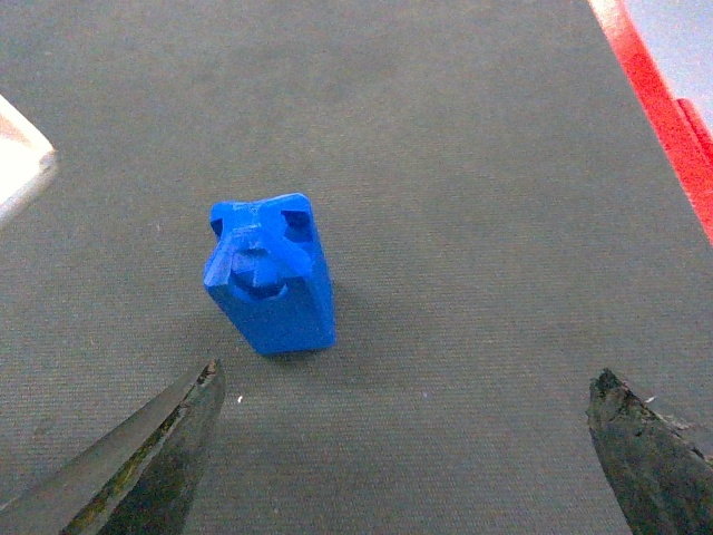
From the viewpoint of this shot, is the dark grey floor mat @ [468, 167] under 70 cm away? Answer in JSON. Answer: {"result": true}
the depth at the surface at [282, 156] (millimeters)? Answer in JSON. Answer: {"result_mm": 344}
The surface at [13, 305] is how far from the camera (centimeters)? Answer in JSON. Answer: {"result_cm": 28.6}
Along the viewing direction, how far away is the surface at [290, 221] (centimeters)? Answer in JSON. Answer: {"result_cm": 20.1}
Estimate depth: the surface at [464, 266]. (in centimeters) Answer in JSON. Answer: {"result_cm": 27.8}
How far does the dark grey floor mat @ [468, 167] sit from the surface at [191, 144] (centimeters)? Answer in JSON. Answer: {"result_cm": 22.1}
